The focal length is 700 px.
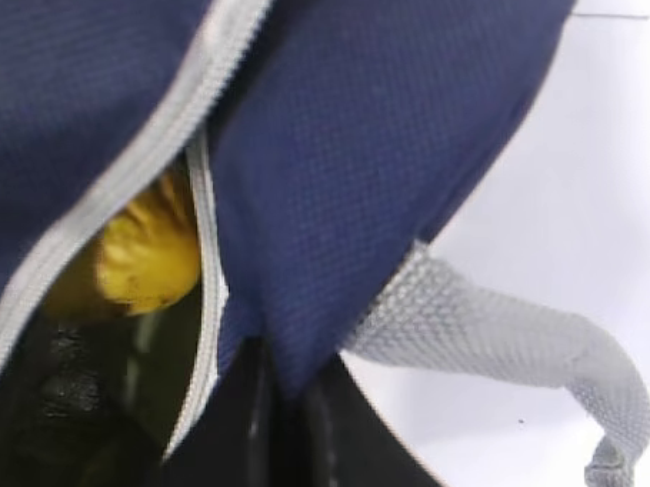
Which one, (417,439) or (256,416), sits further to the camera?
(417,439)

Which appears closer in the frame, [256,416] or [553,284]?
[256,416]

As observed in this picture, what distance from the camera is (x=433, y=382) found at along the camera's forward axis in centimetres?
35.6

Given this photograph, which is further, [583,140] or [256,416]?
[583,140]

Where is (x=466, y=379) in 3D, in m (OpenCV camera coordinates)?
(0.070, 0.068, 0.356)

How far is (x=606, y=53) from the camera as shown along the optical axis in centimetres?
35.6

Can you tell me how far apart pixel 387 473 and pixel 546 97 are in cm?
31.2

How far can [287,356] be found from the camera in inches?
4.12

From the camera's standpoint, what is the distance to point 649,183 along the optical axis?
0.353m

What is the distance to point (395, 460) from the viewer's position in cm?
8.1

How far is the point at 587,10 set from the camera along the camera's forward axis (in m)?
0.357

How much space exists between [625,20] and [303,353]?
1.048 feet

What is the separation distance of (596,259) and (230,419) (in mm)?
302

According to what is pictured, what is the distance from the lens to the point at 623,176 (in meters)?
0.354

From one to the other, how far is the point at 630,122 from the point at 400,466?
320mm

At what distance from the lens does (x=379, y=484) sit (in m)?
0.076

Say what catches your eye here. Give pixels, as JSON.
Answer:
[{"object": "rounded yellow fruit", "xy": [137, 260]}, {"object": "grey handle", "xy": [500, 346]}]

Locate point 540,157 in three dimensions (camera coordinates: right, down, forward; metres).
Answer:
(0.107, -0.043, 0.356)
